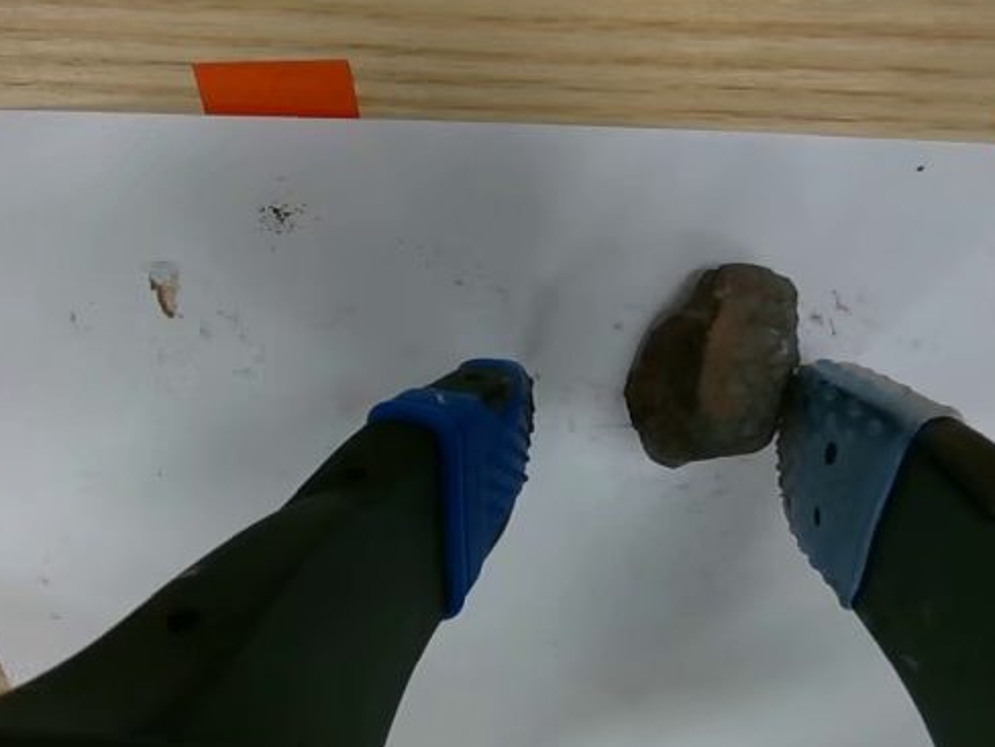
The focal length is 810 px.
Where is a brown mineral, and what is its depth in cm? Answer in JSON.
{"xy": [716, 366], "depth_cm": 11.0}
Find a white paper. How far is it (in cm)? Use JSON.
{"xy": [419, 225], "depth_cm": 10.9}
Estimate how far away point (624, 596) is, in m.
0.145
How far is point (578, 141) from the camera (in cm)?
10.3
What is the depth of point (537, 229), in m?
0.109
